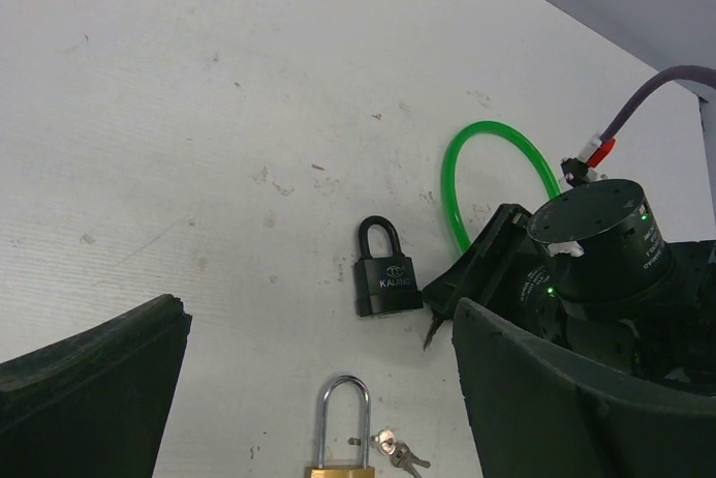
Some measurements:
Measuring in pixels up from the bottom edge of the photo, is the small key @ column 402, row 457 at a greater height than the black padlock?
no
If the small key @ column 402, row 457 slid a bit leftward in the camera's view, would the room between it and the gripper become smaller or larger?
smaller
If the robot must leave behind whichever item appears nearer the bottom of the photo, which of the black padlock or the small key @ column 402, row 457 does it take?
the black padlock
